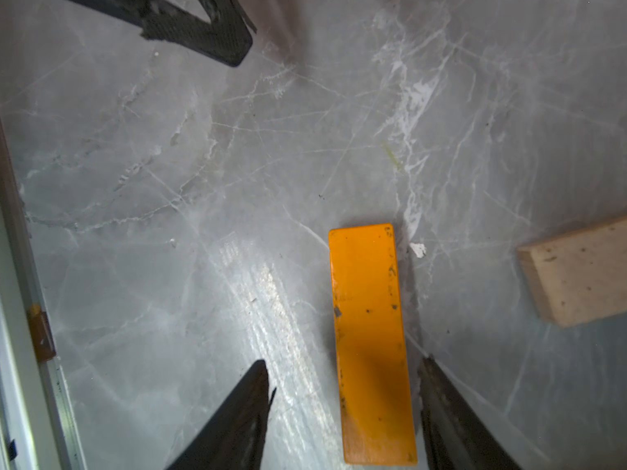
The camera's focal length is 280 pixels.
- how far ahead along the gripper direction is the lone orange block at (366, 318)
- 2 centimeters
